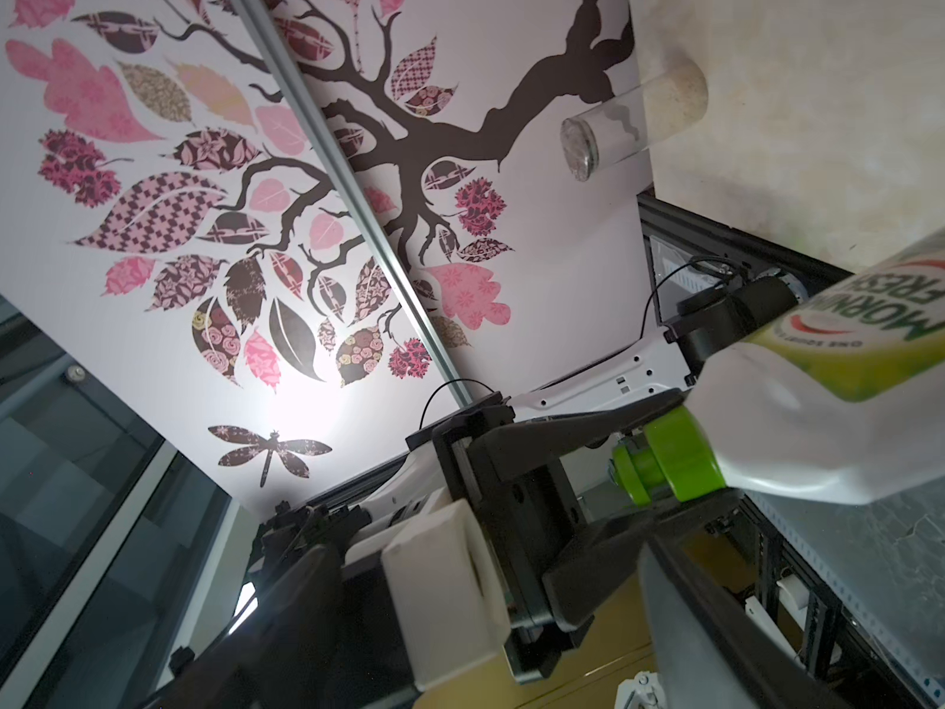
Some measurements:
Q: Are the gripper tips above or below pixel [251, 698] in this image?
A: above
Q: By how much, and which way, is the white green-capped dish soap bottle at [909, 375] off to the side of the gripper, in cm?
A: 11.2 centimetres right
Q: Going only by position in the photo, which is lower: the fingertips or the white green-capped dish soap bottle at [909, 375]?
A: the fingertips
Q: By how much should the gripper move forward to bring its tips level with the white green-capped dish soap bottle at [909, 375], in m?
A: 0.030 metres
